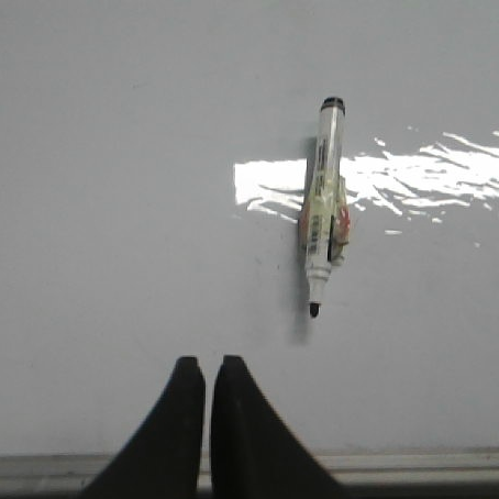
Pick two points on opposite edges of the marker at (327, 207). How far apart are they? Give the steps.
True size ≈ 2.6 cm
Edge pixels: (303, 207), (346, 207)
Size in the image = 346 − 303 = 43 px
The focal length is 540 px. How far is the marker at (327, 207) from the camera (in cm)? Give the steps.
Depth = focal length × true size ÷ size in the image = 540 × 2.6 ÷ 43 = 32.7 cm
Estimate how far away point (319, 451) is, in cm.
28.7
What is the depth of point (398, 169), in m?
0.348
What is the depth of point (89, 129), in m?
0.355
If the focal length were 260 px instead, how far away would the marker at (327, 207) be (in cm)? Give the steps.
Depth = focal length × true size ÷ size in the image = 260 × 2.6 ÷ 43 = 15.7 cm
